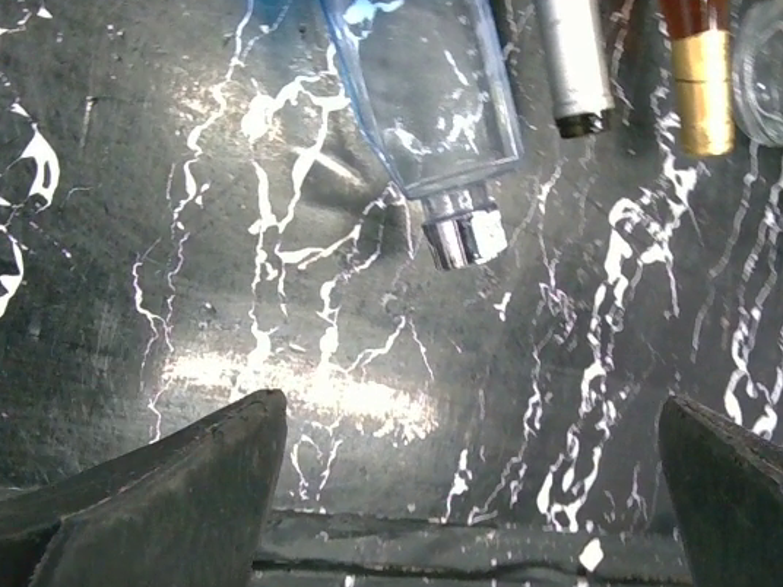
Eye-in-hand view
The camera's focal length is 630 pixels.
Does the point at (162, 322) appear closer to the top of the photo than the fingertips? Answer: Yes.
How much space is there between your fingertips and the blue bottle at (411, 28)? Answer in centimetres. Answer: ~15.4 cm.
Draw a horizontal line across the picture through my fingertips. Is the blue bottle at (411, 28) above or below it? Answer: Above.
